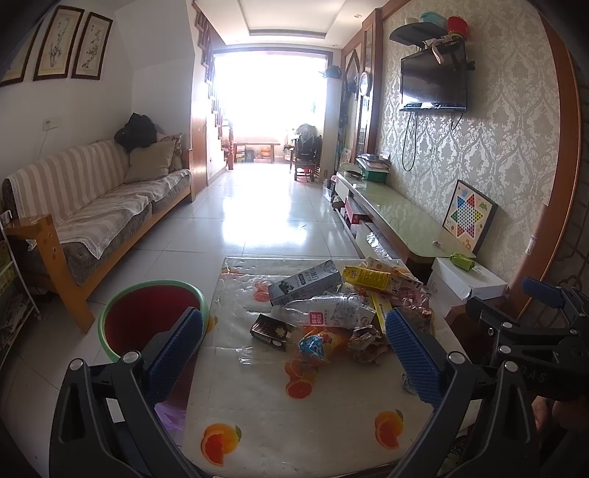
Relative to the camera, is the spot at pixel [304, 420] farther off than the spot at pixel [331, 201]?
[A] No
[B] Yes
A
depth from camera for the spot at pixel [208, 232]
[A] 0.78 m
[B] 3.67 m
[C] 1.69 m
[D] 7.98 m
C
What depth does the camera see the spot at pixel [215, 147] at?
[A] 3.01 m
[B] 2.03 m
A
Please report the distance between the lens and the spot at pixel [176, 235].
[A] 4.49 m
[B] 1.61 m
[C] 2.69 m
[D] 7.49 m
B
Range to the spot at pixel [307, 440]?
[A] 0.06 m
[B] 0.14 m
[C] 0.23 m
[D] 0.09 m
C
